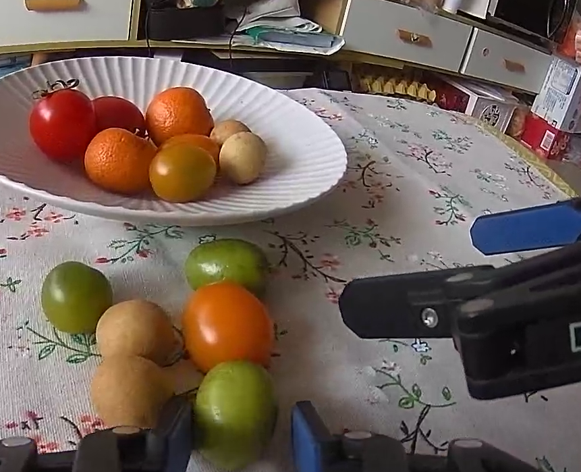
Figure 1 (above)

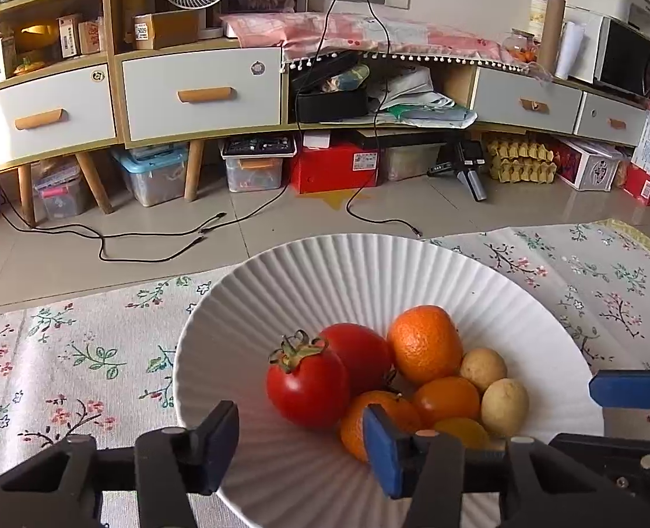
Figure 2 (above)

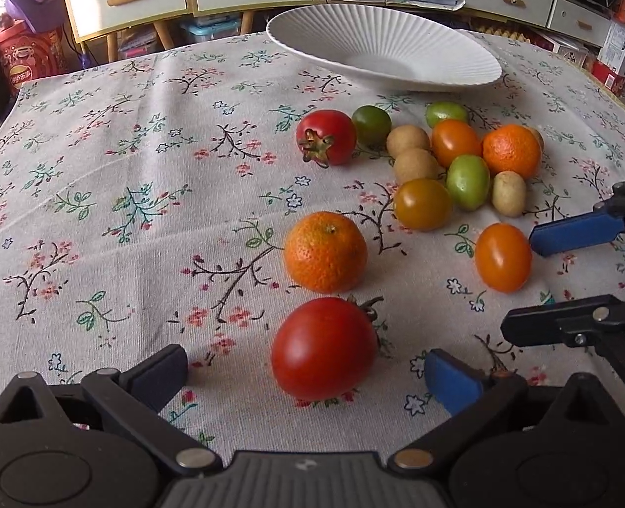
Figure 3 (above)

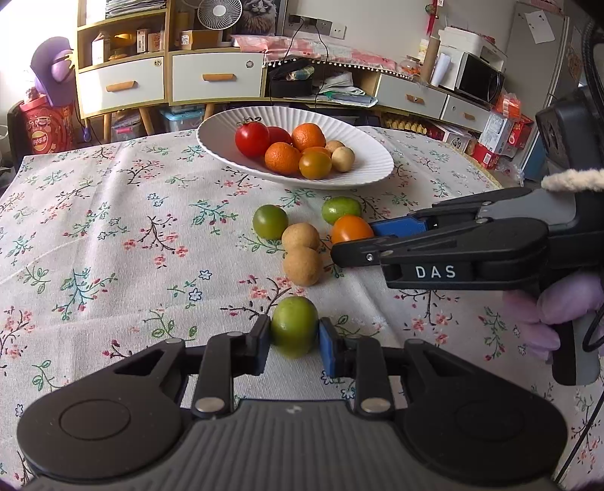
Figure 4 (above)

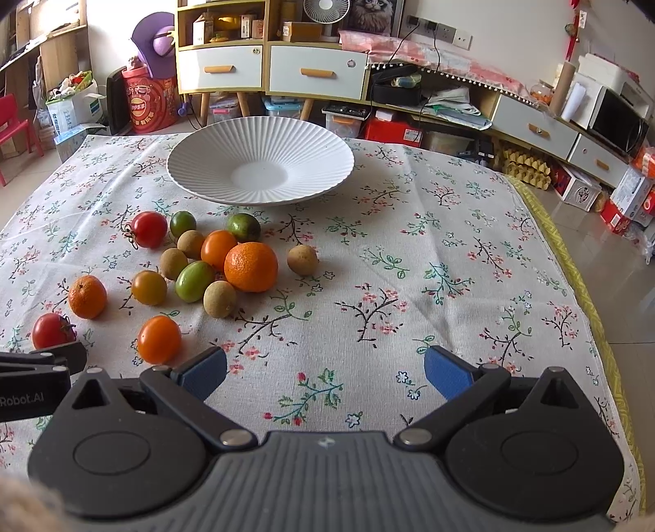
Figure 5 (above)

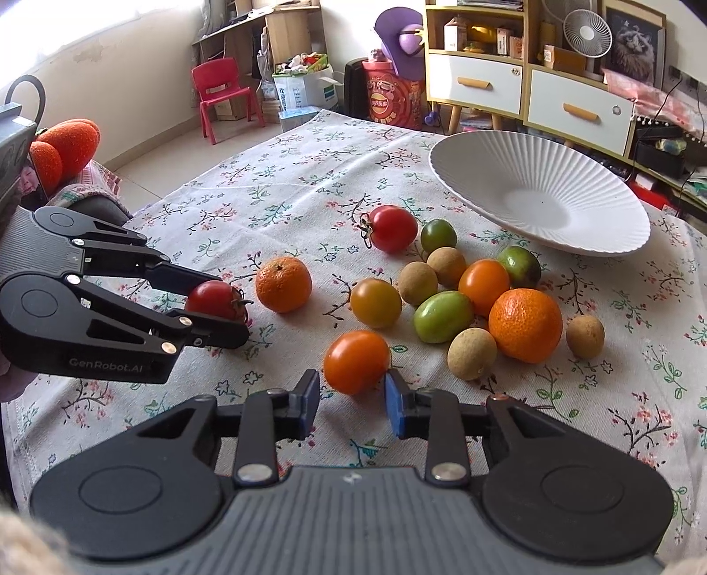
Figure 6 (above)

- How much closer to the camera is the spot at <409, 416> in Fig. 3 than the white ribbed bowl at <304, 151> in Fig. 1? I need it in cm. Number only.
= 15.1
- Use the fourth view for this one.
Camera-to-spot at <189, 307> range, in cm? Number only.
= 16.7
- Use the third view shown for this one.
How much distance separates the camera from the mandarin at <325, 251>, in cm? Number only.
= 15.1
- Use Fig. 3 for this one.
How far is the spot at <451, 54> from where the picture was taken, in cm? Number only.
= 30.9
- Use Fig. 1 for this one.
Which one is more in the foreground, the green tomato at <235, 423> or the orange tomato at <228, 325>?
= green tomato
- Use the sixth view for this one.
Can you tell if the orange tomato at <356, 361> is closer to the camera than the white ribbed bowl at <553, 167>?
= yes
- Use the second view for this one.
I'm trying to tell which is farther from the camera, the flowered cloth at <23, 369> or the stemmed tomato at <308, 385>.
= flowered cloth
